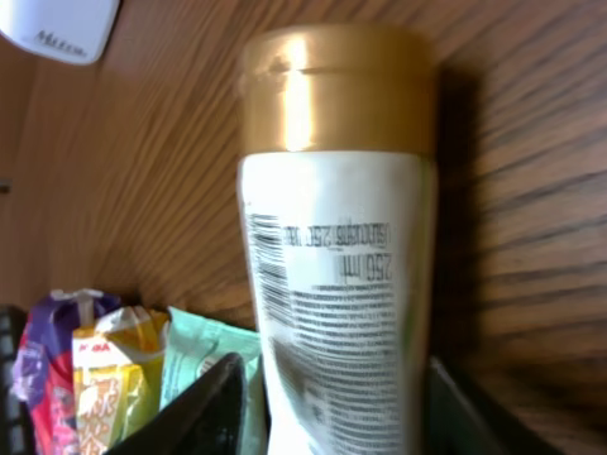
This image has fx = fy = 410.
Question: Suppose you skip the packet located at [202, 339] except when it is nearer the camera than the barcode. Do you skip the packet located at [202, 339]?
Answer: Yes.

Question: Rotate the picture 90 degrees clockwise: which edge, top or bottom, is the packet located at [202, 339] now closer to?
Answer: Top.

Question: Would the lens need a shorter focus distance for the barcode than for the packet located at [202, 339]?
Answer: Yes.

